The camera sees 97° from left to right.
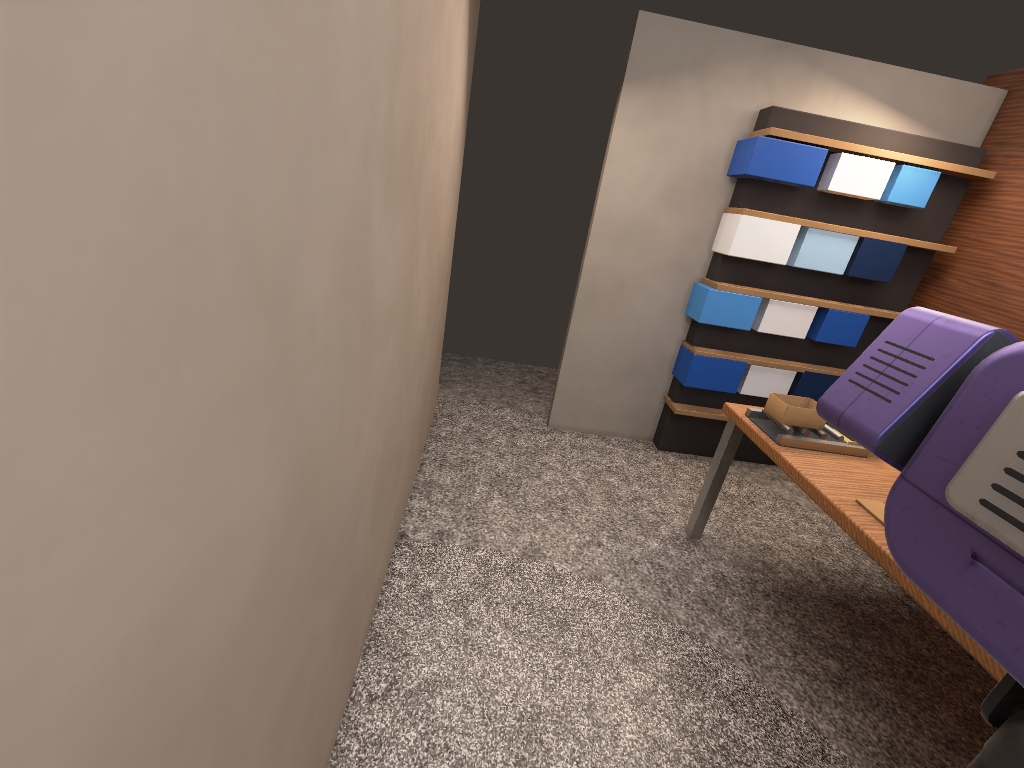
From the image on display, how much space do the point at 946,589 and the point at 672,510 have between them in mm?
2013

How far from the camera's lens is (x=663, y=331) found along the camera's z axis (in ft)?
9.357

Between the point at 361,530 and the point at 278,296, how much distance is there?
817 millimetres

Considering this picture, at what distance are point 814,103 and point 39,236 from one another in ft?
10.386

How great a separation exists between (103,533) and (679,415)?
9.801 ft

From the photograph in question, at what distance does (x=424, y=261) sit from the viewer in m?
1.598

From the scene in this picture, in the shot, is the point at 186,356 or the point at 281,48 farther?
the point at 281,48

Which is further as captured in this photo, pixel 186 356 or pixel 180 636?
pixel 180 636

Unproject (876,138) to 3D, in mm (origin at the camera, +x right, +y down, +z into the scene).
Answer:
(1902, -1281, 2346)

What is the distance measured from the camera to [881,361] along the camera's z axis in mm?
675

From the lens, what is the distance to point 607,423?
10.169 ft

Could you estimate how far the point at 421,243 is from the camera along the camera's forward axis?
4.838 ft

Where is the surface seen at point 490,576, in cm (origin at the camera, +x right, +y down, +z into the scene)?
(-8.7, 77.8, 181.8)

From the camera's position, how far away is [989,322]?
7.595 feet

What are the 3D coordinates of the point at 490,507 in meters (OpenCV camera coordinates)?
(-0.106, 0.609, 2.216)

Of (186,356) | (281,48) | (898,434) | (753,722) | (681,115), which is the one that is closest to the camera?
(186,356)

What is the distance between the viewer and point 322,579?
86.0cm

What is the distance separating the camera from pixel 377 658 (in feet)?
4.711

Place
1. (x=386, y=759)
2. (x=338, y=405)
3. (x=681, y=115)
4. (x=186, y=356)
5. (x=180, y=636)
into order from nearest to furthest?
(x=186, y=356), (x=180, y=636), (x=338, y=405), (x=386, y=759), (x=681, y=115)

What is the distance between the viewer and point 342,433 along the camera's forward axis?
856mm

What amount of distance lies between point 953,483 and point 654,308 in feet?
7.897

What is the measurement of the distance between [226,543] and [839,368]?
3371mm

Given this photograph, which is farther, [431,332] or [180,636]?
[431,332]
